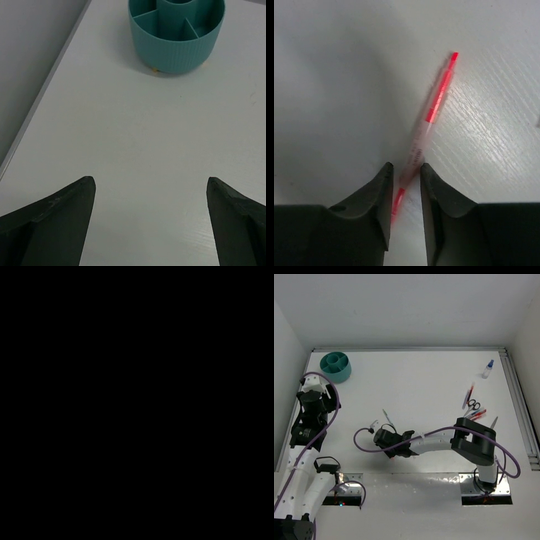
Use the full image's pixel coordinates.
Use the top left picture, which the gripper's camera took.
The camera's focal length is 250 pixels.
How far past the fingertips, in the pointing direction, is the pot @ (176, 32)? Use inches.
=> roughly 12.4 inches
For alignment with the pot @ (176, 32), what lateral step should the arm take? Use inches.
=> right: 1.3 inches
